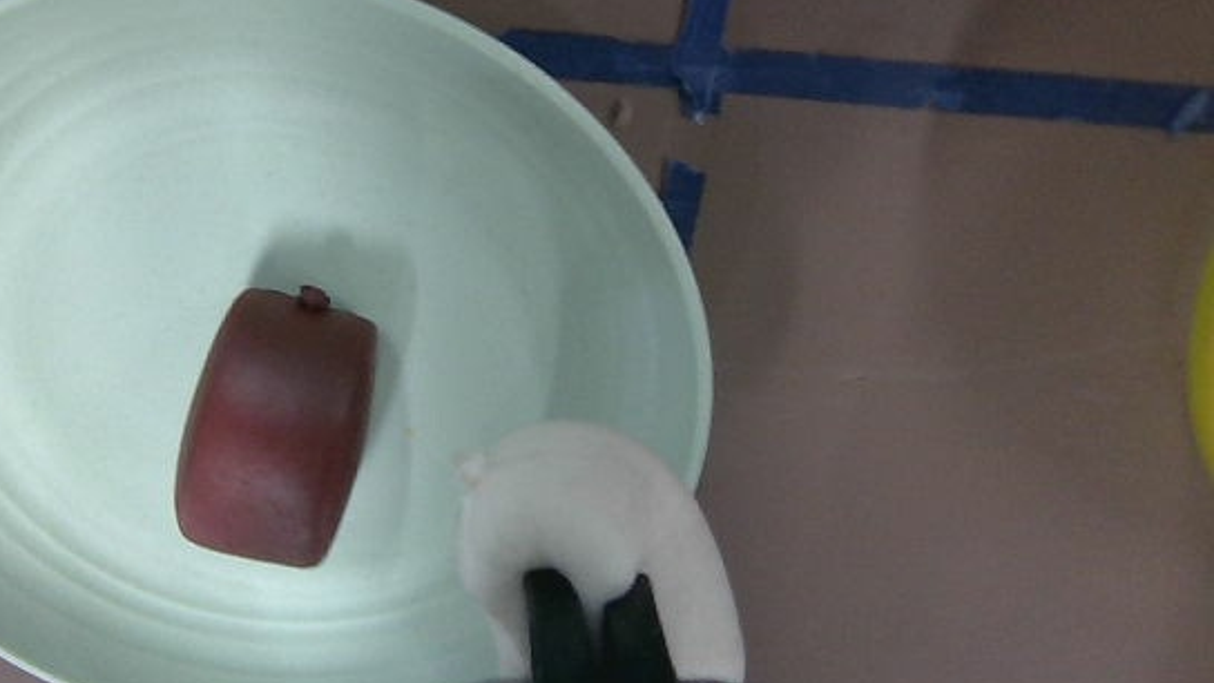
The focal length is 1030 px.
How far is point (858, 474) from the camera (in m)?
0.267
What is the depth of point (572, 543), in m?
0.152
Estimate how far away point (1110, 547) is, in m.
0.276
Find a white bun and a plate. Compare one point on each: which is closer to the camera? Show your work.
White bun: at (601, 521), depth ≈ 15.5 cm
Plate: at (10, 244), depth ≈ 23.2 cm
Compare the depths: 15.5 < 23.2
Closer: white bun
